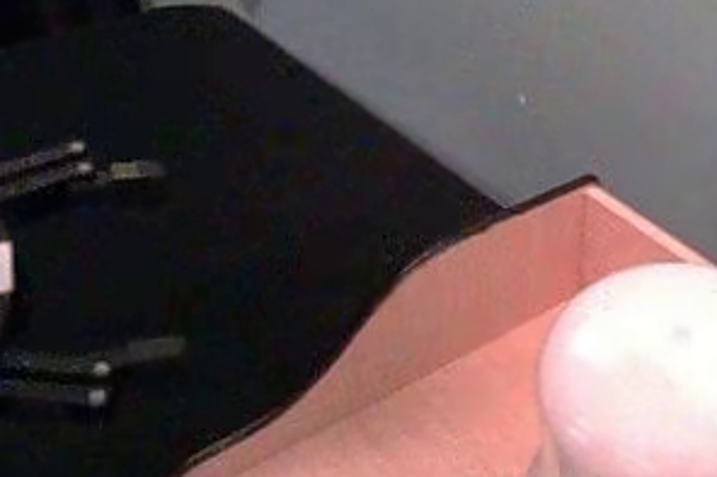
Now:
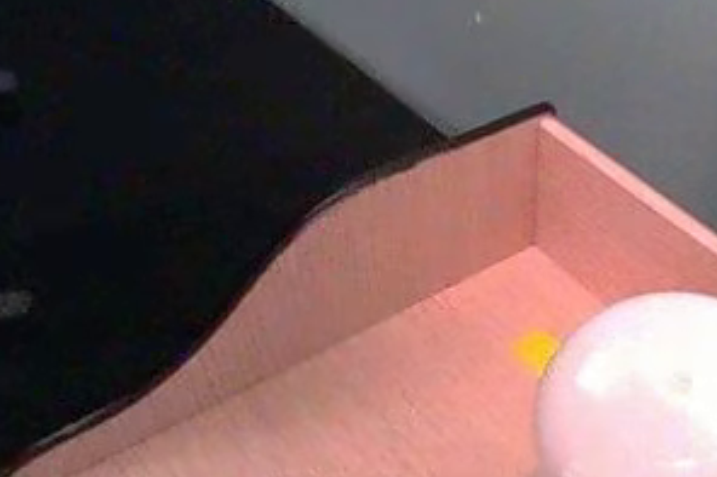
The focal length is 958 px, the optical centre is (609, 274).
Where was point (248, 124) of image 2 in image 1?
[319, 196]
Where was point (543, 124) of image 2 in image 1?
[589, 192]
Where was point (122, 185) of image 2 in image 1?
[214, 251]
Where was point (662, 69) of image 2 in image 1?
[685, 142]
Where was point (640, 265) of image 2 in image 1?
hidden
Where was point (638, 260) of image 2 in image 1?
hidden
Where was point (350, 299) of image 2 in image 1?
[435, 338]
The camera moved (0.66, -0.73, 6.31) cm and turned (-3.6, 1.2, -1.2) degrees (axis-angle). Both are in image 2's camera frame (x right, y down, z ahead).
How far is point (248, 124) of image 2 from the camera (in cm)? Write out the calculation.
Same point in image 1: (319, 196)
Lens distortion: small
Corrected for the turn = (319, 196) rotated by (3.6, -1.2, 1.2) degrees = (297, 128)
Shift in x = 297 - 248 = 49 px
Pixels from centre = 297 - 609 = -312 px
Depth = (focal length * move right - pixels from centre * move ahead) / shift = (958 * 0.66 - (-312) * 6.31) / 49 = (632.28 - (-1968.72)) / 49 = 2601 / 49 = 53.1 cm
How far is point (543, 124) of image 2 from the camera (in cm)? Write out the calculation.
Same point in image 1: (589, 192)
Lens distortion: small
Corrected for the turn = (589, 192) rotated by (3.6, -1.2, 1.2) degrees = (571, 130)
Shift in x = 571 - 543 = 28 px
Pixels from centre = 571 - 609 = -38 px
Depth = (focal length * move right - pixels from centre * move ahead) / shift = (958 * 0.66 - (-38) * 6.31) / 28 = (632.28 - (-239.78)) / 28 = 872.06 / 28 = 31.1 cm
